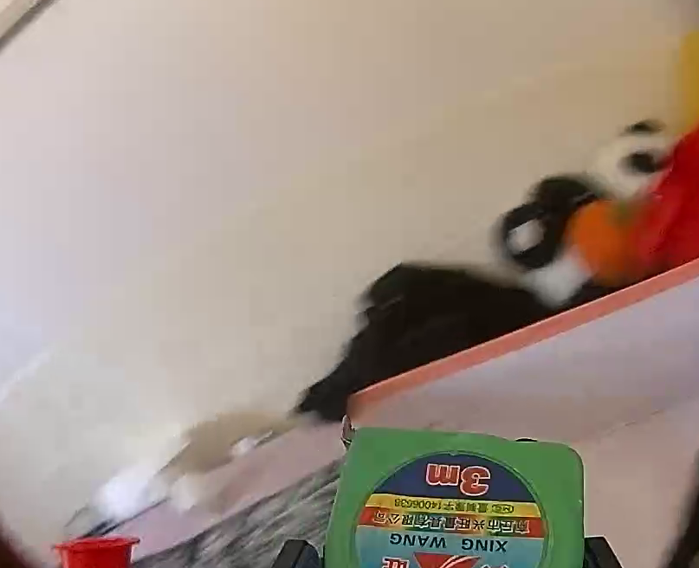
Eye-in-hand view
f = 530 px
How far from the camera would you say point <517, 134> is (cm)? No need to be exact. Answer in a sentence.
The depth of point <517, 134> is 71cm.
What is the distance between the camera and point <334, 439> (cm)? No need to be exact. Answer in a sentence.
From where the picture was taken, point <334, 439> is about 65cm away.
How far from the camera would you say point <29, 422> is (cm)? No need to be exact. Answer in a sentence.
Relative to the camera, point <29, 422> sits at a depth of 86cm.
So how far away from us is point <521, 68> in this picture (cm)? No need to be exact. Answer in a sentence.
Relative to the camera, point <521, 68> sits at a depth of 69cm.
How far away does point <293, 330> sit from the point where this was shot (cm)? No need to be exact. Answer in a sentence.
Point <293, 330> sits 79cm from the camera.
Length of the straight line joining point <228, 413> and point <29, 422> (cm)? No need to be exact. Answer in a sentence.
The vector from point <228, 413> to point <29, 422> has a length of 42cm.
